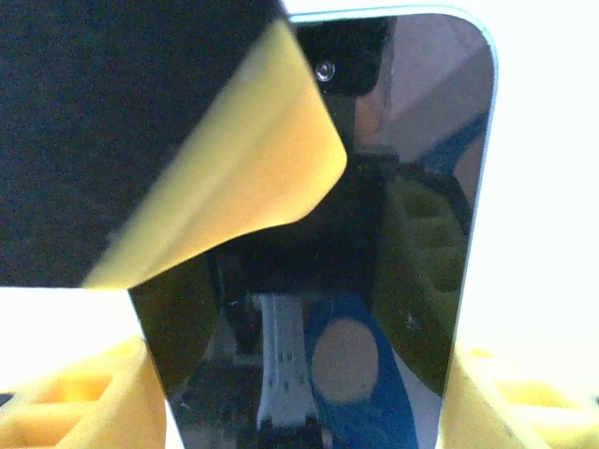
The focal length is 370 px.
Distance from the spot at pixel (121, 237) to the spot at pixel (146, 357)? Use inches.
1.9 inches
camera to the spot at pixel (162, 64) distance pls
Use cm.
3.0 centimetres
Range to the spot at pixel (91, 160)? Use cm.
3.4 centimetres
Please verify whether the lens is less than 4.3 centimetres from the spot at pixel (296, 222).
no
